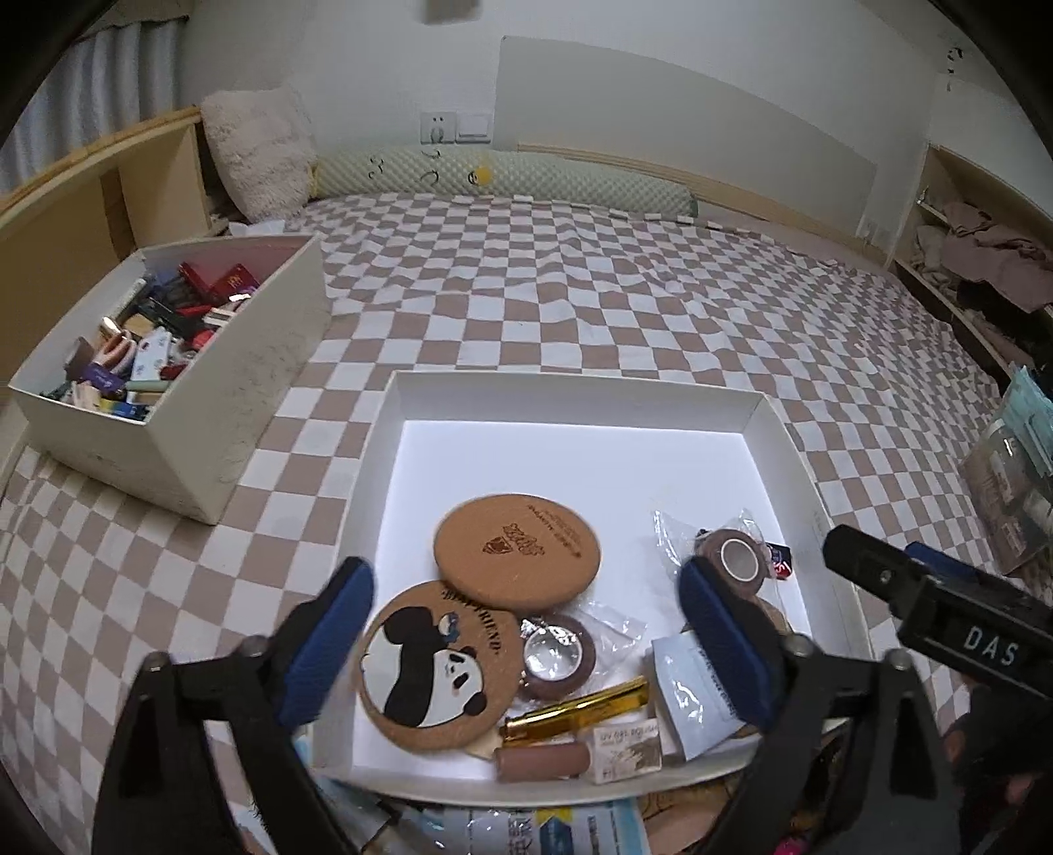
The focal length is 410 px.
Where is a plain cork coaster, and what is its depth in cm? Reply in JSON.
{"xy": [517, 550], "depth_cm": 22.3}
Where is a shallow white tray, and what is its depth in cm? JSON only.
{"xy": [573, 402], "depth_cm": 31.6}
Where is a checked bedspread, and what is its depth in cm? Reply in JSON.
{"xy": [593, 296], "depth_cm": 46.7}
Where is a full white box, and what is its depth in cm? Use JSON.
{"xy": [217, 408], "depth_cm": 22.5}
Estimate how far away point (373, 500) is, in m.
0.249
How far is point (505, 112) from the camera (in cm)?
69.9
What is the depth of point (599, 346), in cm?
40.0
